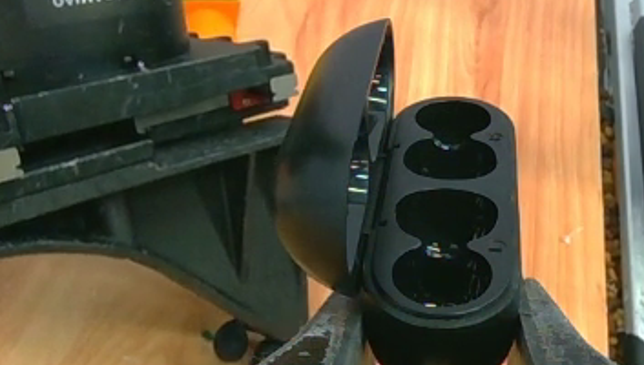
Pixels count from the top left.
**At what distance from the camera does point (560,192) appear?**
37.1 cm.

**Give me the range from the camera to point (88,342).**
27.9 cm.

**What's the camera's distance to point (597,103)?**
43.0 cm.

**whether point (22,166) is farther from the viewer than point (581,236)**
No.

